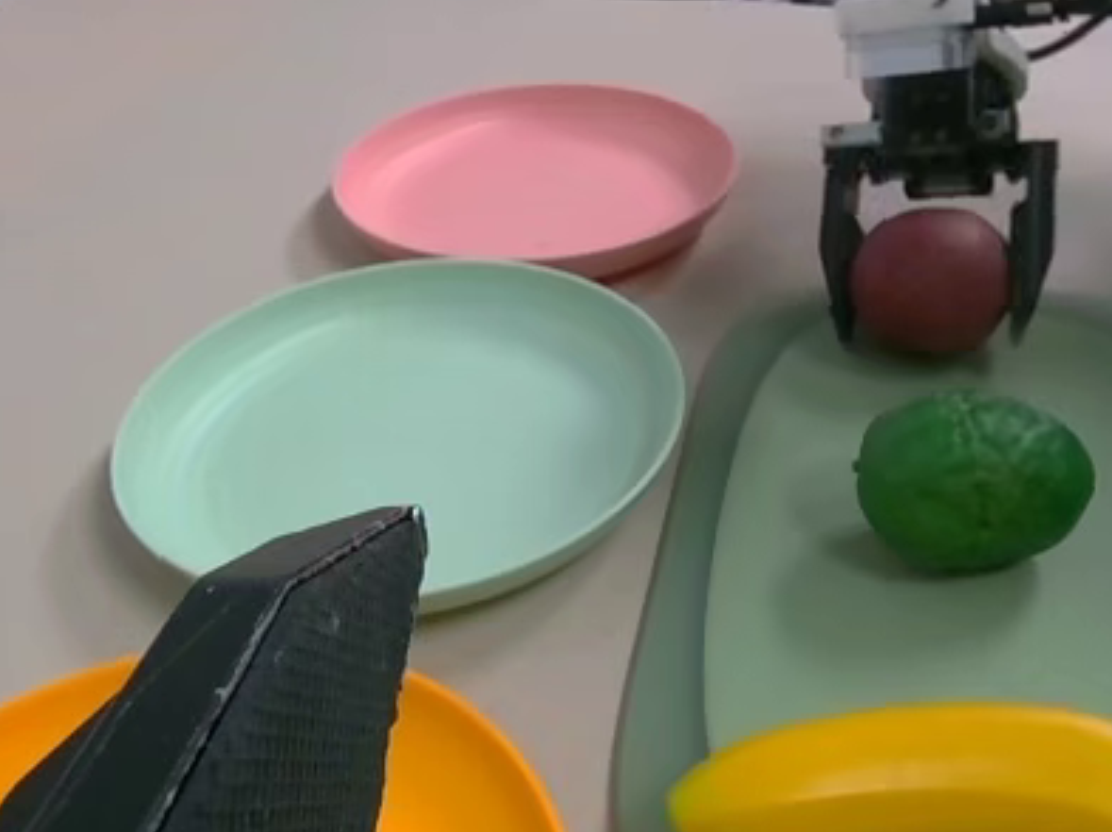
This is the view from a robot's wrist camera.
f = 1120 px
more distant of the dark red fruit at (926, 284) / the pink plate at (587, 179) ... The pink plate.
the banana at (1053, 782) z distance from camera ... 25.2 cm.
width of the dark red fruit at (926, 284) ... 5.6 cm.
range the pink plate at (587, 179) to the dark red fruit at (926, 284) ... 22.1 cm.
